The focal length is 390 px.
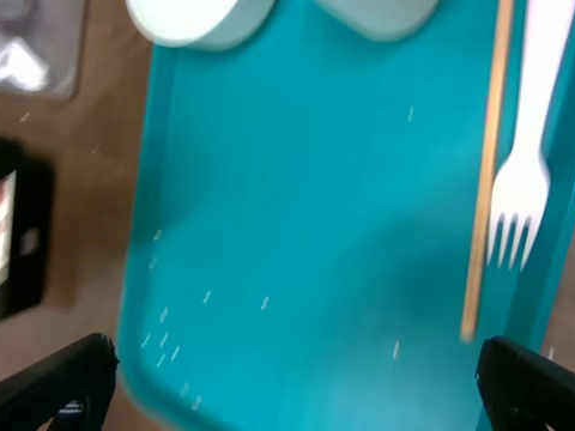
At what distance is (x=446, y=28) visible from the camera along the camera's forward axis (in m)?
0.215

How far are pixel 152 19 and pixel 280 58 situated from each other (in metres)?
0.092

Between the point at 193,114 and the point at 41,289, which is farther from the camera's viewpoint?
the point at 41,289

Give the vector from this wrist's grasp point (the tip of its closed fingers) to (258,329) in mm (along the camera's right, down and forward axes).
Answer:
(-23, 50, 193)

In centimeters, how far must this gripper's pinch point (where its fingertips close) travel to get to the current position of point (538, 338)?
15.6

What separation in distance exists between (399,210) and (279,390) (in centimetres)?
15.6

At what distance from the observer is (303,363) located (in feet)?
0.884

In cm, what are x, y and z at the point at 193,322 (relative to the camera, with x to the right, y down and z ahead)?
(-7.7, 8.8, 32.0)

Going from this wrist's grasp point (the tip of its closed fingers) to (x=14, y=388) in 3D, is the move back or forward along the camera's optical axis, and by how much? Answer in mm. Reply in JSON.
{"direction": "back", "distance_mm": 29}

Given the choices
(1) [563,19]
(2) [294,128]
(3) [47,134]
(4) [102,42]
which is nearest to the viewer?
(1) [563,19]

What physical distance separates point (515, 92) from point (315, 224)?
137 mm

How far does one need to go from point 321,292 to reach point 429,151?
0.113 metres

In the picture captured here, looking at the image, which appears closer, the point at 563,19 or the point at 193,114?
the point at 563,19

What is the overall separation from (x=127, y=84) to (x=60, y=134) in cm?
11.2

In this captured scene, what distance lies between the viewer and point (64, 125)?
40.4 cm

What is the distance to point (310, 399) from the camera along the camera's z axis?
0.268 metres

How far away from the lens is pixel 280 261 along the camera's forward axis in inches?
10.85

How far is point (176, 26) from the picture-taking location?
25.8 centimetres

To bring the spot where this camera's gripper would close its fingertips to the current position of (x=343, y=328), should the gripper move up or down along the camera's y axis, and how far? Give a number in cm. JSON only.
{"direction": "down", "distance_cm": 4.0}

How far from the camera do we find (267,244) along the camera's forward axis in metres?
0.281

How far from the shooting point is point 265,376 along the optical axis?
28.6 cm

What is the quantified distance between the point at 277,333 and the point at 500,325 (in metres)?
0.144

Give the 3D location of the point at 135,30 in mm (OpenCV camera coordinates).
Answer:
(-135, -165, 346)

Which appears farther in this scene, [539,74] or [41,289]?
[41,289]

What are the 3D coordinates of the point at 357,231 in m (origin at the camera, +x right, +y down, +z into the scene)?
(0.045, 0.010, 0.246)

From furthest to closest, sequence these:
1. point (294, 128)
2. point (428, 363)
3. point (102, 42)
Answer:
point (102, 42), point (294, 128), point (428, 363)

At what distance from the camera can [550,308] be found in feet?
0.609
